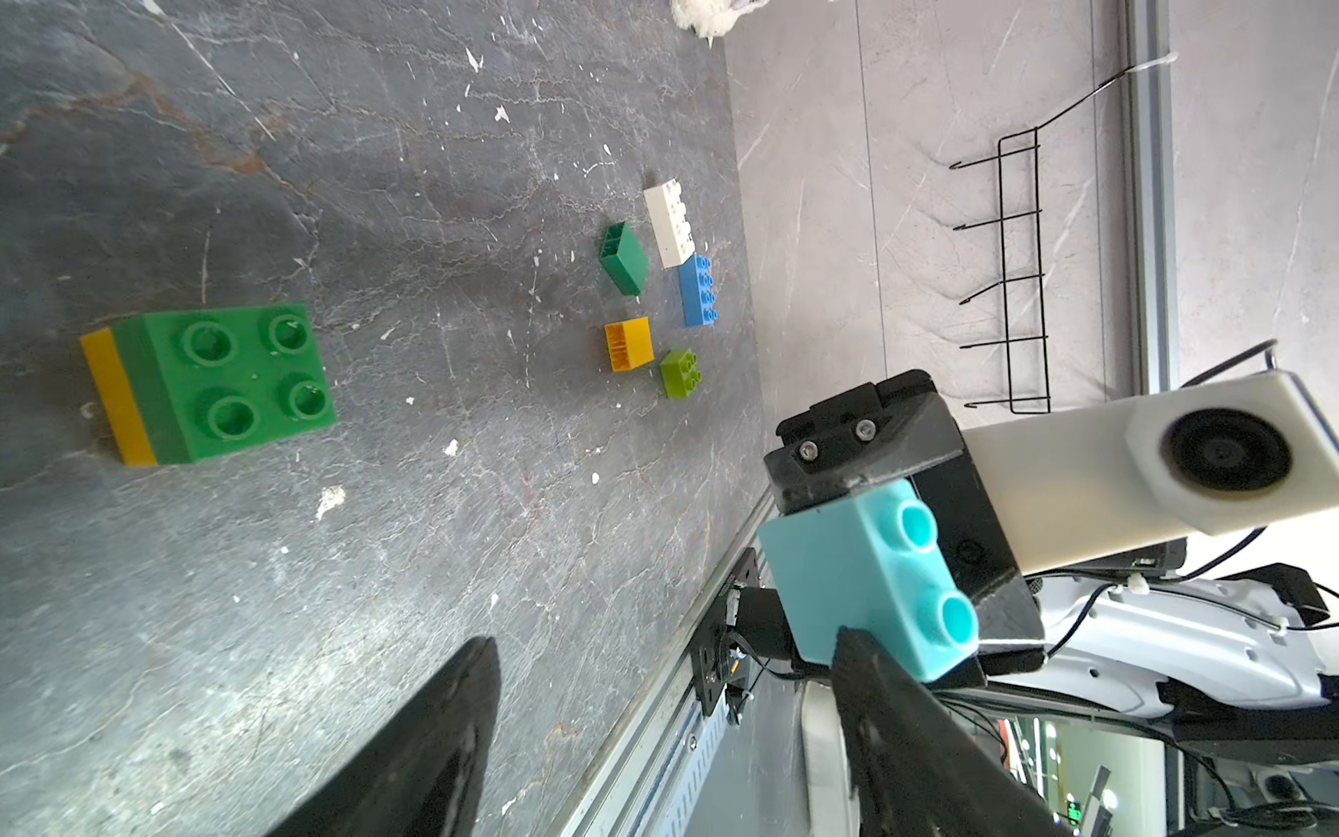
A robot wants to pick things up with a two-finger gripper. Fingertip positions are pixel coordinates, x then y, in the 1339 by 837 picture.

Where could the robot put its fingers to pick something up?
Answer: [[587, 236], [646, 285]]

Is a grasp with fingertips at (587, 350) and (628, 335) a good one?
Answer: No

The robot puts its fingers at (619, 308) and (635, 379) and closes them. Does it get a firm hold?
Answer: Yes

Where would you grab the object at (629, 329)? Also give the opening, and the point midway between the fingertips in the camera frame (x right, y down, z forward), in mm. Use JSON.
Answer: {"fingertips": [[620, 312], [630, 376]], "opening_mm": 44, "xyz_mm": [-31, -38, 344]}

